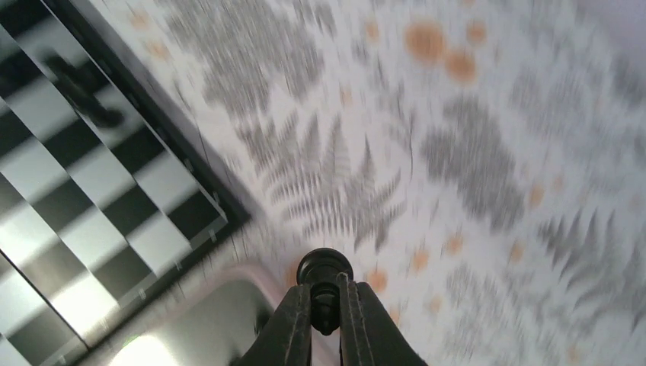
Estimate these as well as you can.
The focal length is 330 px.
From the camera's point of view, is point <578, 54> or point <210, 325> farther away? Reply in plain English.
Answer: Point <578, 54>, I'd say.
depth from camera for point <322, 74>
Answer in centimeters. Reply in plain English.
Answer: Maybe 28.3 cm.
Please estimate how far point <210, 325> lies from point <322, 74>. Answer in centimeters. Reply in plain English.
Answer: Just about 22.3 cm.
Estimate the distance between the camera and point <369, 118>. Answer in centimeters. Reply in plain English.
Answer: I'd say 28.6 cm.
what depth is point <59, 17> at
Answer in centimeters. Reply in plain English.
Answer: Depth: 23.8 cm.
How far into the scene is point <519, 348>, counting from the camera (centimeters)? Reply in plain English.
Answer: Roughly 29.2 cm.
How far does point <205, 87> lie from the point of view of this shot (centimeters)? Reply in plain English.
Answer: Close to 26.7 cm.
